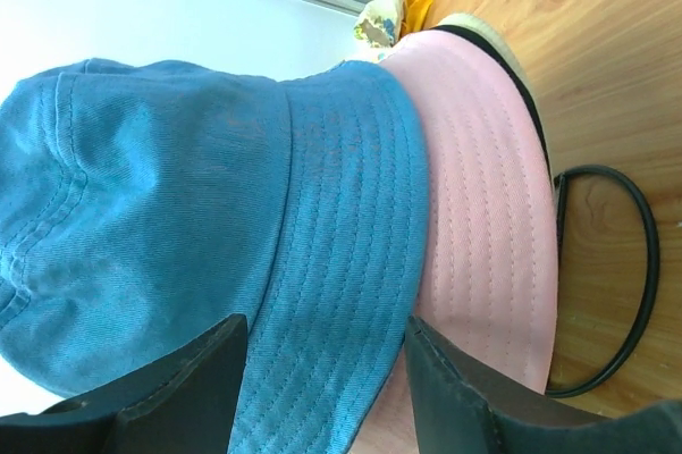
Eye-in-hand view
> In a mirror-image copy of the picture, is the pink brim at (487, 294) farther left than the blue hat at (167, 198)?
Yes
> Printing this photo line by line beginning at the top, would the blue hat at (167, 198) start printing earlier than the pink brim at (487, 294)?
Yes
> If pixels are streamed from the bottom row upward, does the pink brim at (487, 294) arrive before the blue hat at (167, 198)?
Yes
> For someone facing the lens head-on, which arm, left or right, would have to reach across their body to touch the blue hat at (167, 198)?
Left
